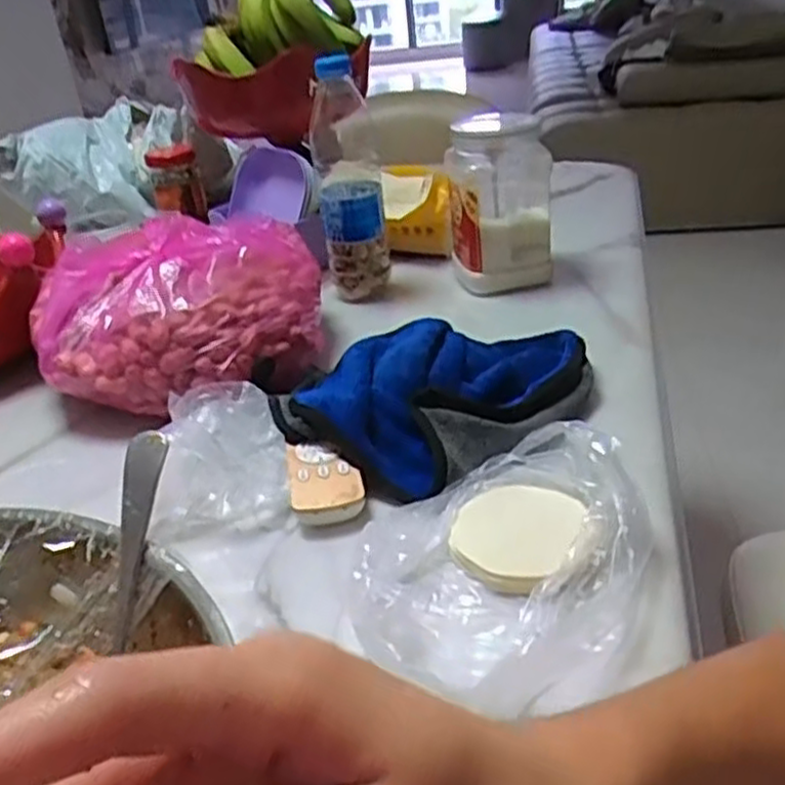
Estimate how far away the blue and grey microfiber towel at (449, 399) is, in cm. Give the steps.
Endpoints: (268, 401), (592, 371)
True size: about 23.9 cm
Size in the image = sqrt((592 - 268)^2 + (401 - 371)^2) = 325 px
Focal length: about 780 px
Depth = focal length * true size / size in the image = 780 * 23.9 / 325 = 57.4 cm
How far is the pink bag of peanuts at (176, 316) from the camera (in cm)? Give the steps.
Endpoints: (35, 351), (320, 269)
True size: about 25.0 cm
Size in the image = sqrt((320 - 35)^2 + (351 - 269)^2) = 297 px
Depth = focal length * true size / size in the image = 780 * 25.0 / 297 = 65.7 cm
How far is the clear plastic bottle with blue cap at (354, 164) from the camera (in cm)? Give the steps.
Endpoints: (328, 54), (366, 299)
True size: about 23.5 cm
Size in the image = sqrt((366 - 328)^2 + (299 - 54)^2) = 248 px
Depth = focal length * true size / size in the image = 780 * 23.5 / 248 = 73.9 cm
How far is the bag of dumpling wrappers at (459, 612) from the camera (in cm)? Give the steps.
Endpoints: (351, 571), (644, 570)
True size: about 15.5 cm
Size in the image = sqrt((644 - 351)^2 + (571 - 570)^2) = 293 px
Depth = focal length * true size / size in the image = 780 * 15.5 / 293 = 41.3 cm
